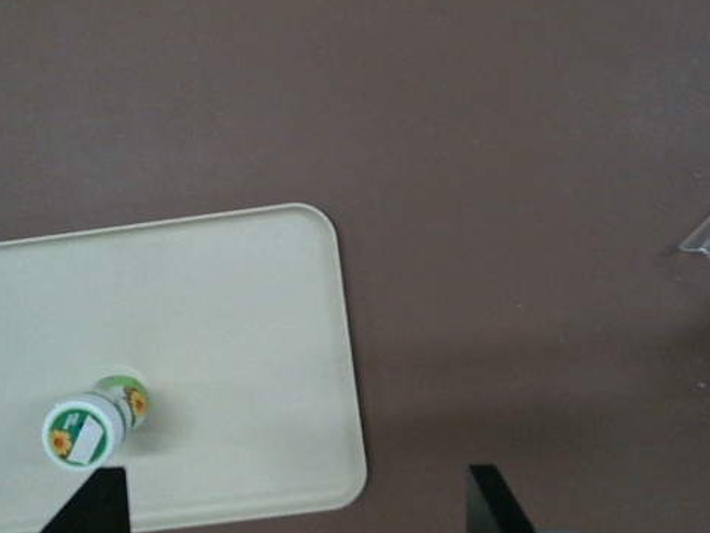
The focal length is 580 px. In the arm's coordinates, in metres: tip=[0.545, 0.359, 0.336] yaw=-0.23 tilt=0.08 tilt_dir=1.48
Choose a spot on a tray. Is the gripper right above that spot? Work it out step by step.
Tray: pixel (223, 303)
Where the gripper would land: (332, 312)
Gap right in the picture ≈ -0.095 m
Gap up in the picture ≈ 0.010 m
Picture right, in the arm's axes = (cos(yaw), sin(yaw)) = (cos(-0.23), sin(-0.23)) = (0.974, -0.228)
Picture up, in the arm's axes = (-sin(yaw), cos(yaw)) = (0.228, 0.974)
Move = gap right * picture right + gap up * picture up = -0.095 * (0.974, -0.228) + 0.010 * (0.228, 0.974) = (-0.090, 0.031) m
Target = tip + move = (0.545, 0.359) + (-0.090, 0.031) = (0.455, 0.390) m
Length of the move = sqrt((-0.090)^2 + 0.031^2) = 0.095 m
Lined up (within 0.02 m)? 0.095 >= 0.02, so no
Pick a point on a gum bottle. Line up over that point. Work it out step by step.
Gum bottle: pixel (86, 427)
Where the gripper would land: (332, 312)
Gap right in the picture ≈ -0.173 m
Gap up in the picture ≈ -0.066 m
Picture right, in the arm's axes = (cos(yaw), sin(yaw)) = (cos(-0.23), sin(-0.23)) = (0.974, -0.228)
Picture up, in the arm's axes = (-sin(yaw), cos(yaw)) = (0.228, 0.974)
Move = gap right * picture right + gap up * picture up = -0.173 * (0.974, -0.228) + (-0.066) * (0.228, 0.974) = (-0.184, -0.025) m
Target = tip + move = (0.545, 0.359) + (-0.184, -0.025) = (0.361, 0.334) m
Length of the move = sqrt((-0.184)^2 + (-0.025)^2) = 0.186 m
Lined up before moving (within 0.02 m)? 0.186 >= 0.02, so no
